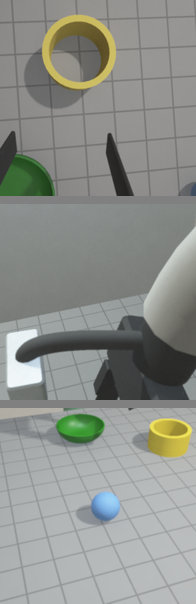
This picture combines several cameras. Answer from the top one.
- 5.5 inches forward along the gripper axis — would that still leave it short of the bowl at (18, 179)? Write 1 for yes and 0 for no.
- 0
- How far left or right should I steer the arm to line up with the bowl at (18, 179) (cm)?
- Lining my fingers up with the bowl at (18, 179) takes a sideways move of 7.0 centimeters to the left.
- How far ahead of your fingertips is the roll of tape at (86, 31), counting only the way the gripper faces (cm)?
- The fingertips would draw even with the roll of tape at (86, 31) after a forward move of 13.0 centimeters.
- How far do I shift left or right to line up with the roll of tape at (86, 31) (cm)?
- The side-to-side move that centers the gripper on the roll of tape at (86, 31) is 2.8 centimeters to the right.
